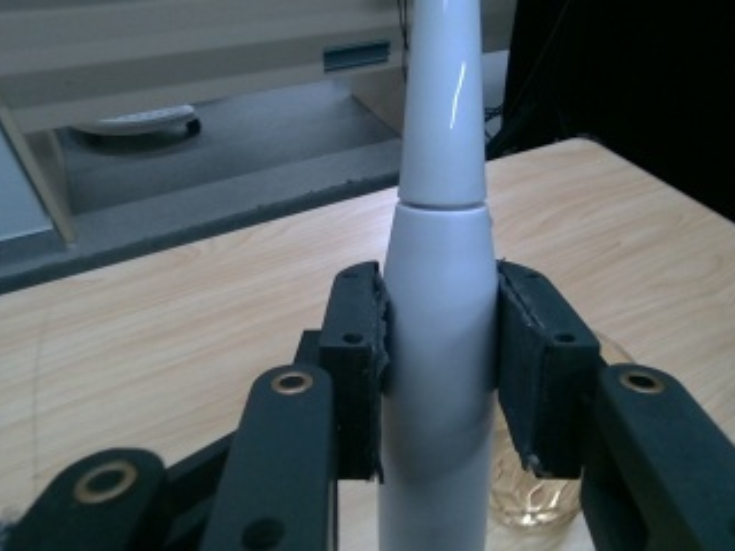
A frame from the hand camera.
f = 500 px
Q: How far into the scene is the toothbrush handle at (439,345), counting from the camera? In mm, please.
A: The camera is 93 millimeters from the toothbrush handle at (439,345).
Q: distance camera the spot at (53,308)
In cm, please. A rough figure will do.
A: That's 40 centimeters.
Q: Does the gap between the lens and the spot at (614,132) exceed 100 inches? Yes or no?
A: No.
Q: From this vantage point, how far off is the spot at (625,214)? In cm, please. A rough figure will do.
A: That's 51 centimeters.
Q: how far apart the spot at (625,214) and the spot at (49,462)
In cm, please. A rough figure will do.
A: They're about 54 centimeters apart.
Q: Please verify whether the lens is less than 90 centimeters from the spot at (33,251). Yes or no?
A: No.
